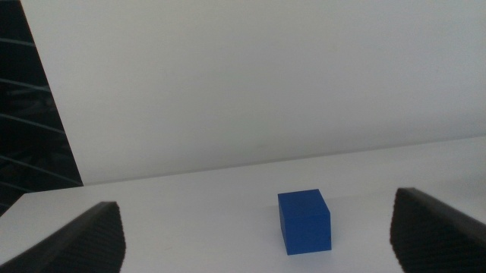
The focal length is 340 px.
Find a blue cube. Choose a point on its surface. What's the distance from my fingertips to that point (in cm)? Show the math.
Where the fingertips would meet: at (257, 220), depth ≈ 11.9 cm
Blue cube: at (304, 221), depth ≈ 37.1 cm
Ahead = object depth - fingertip depth = 37.1 - 11.9 = 25.2 cm
Right of the fingertips ≈ 5.9 cm
Down from the fingertips ≈ 6.1 cm
Distance = √(ahead² + right² + down²) = √(25.2² + 5.9² + 6.1²) = 26.6 cm
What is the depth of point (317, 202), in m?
0.388
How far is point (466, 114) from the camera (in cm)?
63.7
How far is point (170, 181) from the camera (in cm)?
58.6
